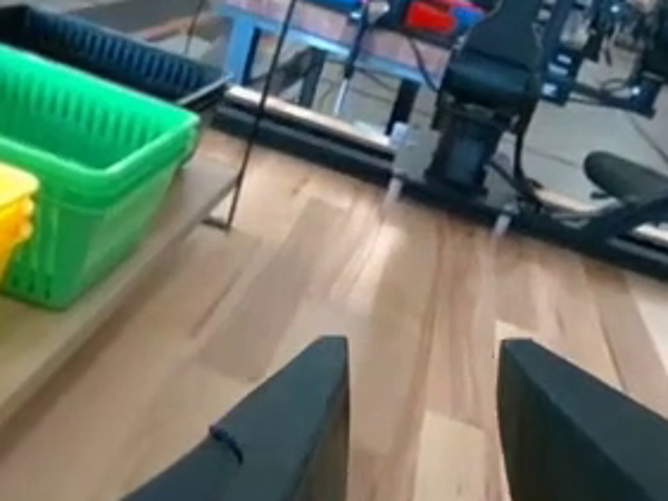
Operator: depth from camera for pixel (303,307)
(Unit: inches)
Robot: About 19.5 inches
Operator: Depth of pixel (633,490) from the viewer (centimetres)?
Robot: About 6.6 centimetres
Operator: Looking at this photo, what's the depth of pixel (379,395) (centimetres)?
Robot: About 42.9 centimetres
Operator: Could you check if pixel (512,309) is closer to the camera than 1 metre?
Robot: Yep
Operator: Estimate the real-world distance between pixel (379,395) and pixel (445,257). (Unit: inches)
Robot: About 9.1 inches
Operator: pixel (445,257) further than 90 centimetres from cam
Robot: Nope
